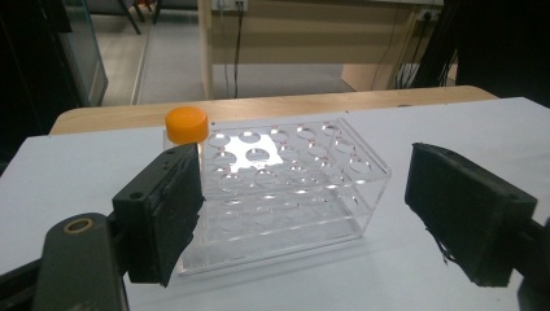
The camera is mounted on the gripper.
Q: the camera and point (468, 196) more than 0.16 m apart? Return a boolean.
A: false
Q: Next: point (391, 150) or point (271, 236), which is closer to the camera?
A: point (271, 236)
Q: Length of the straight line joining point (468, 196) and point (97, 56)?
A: roughly 1.98 m
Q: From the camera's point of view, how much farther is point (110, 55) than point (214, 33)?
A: roughly 0.97 m
